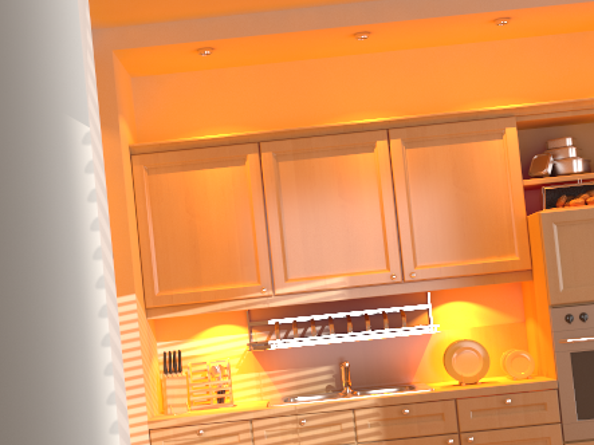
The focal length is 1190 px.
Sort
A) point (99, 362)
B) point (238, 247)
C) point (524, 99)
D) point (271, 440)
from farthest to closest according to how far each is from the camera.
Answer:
point (524, 99) → point (238, 247) → point (271, 440) → point (99, 362)

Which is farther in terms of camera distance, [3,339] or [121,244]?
[121,244]

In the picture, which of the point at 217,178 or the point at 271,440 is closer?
the point at 271,440

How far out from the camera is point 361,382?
18.9 ft

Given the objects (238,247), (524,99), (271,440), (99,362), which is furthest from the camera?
(524,99)

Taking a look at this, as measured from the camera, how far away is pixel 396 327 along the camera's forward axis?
5.77 m

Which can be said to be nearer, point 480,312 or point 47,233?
point 47,233

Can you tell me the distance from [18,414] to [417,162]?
13.2ft

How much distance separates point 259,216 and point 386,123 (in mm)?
731

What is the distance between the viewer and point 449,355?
5.43 meters

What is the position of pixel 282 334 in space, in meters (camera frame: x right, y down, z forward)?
(-0.07, 0.55, 5.79)

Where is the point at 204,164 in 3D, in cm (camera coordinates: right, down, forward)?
(-43, -27, 554)

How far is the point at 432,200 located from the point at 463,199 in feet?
0.47

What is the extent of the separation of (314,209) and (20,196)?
3.87 m

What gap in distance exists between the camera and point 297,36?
5.40 meters

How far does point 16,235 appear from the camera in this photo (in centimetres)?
168

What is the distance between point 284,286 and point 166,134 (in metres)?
1.01

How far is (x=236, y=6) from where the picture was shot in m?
5.16

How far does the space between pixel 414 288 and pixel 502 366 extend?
0.56 metres

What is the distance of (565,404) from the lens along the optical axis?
5.17 metres

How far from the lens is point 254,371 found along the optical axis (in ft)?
18.9

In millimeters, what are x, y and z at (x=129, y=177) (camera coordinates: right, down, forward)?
(-763, -203, 5423)

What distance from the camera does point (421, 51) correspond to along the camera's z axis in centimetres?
590
